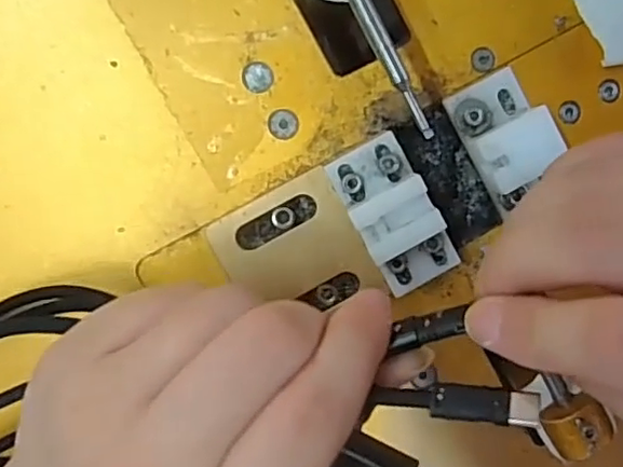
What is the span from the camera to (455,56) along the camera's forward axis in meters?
0.22

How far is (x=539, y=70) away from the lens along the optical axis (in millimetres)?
209

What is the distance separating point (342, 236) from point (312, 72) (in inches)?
2.26

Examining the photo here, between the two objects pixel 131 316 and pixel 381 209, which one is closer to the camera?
pixel 131 316

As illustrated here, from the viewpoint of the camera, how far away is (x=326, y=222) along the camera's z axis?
0.721ft

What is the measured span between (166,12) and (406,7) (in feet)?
0.26

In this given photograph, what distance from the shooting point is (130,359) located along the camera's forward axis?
0.504ft

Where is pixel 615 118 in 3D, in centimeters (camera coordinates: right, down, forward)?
(10.6, -4.0, 20.8)

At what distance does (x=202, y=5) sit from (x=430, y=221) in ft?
0.34

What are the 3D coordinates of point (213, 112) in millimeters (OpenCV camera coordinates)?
(-32, -42, 226)

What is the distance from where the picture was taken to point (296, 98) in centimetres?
22.4

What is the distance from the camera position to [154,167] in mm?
227

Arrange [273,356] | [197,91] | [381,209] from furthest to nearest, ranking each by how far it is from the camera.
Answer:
[197,91] → [381,209] → [273,356]

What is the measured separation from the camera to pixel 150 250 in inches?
9.14

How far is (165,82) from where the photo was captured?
0.22 meters

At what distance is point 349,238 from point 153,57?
0.291 feet

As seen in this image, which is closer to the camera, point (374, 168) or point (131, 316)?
point (131, 316)

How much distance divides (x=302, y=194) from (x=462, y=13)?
0.278 ft

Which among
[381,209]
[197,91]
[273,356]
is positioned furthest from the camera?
[197,91]

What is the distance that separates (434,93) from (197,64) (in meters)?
0.08

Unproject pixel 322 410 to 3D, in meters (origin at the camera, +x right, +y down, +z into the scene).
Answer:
(0.003, 0.038, 0.142)

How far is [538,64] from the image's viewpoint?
0.685 ft

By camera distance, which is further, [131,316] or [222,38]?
[222,38]
